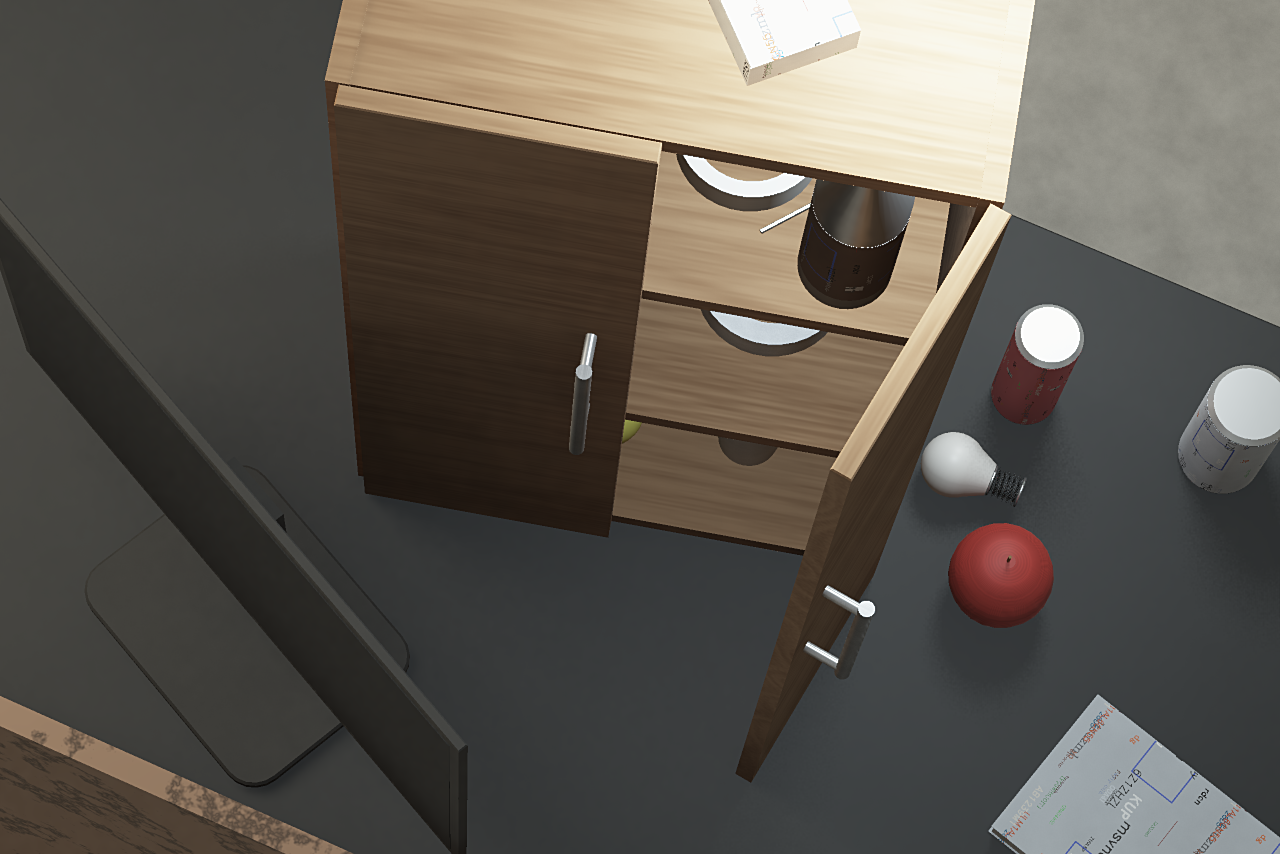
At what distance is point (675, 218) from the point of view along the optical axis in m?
2.259

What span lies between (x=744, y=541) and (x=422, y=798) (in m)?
0.371

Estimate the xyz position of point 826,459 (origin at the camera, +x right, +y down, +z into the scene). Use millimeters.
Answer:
(147, 26, 2705)

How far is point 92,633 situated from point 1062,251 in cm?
83.5

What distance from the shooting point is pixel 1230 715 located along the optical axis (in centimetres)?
266.6

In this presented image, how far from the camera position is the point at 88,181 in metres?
2.769

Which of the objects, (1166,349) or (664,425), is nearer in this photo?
(664,425)

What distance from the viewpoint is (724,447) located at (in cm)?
268.2

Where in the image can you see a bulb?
(966, 470)

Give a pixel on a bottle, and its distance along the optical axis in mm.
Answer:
(851, 243), 2141 mm

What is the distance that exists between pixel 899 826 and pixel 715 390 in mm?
392

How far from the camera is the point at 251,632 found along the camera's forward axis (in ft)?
8.658

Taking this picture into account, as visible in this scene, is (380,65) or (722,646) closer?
(380,65)

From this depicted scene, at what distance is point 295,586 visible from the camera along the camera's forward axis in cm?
231.6

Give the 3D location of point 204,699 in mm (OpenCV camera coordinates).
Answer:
(-332, 208, 2619)

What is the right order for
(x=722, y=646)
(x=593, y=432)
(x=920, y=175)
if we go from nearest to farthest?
(x=920, y=175), (x=593, y=432), (x=722, y=646)

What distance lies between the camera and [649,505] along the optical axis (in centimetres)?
268.5

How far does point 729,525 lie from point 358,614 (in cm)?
29.7

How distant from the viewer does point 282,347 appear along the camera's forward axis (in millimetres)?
2730
